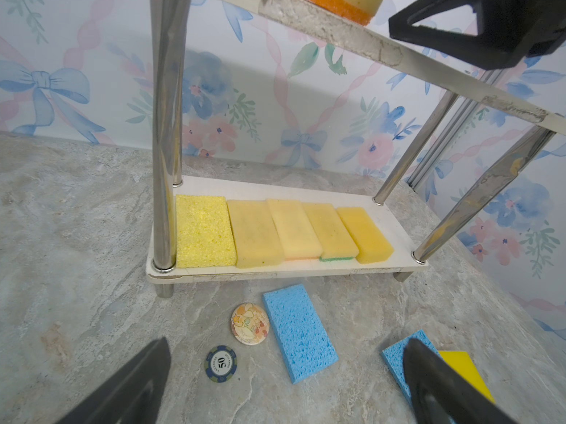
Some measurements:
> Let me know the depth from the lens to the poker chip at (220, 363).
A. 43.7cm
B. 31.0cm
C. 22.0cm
B
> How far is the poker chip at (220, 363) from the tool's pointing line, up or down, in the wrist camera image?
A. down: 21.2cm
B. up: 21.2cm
A
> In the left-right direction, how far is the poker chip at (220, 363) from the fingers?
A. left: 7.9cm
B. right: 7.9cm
A
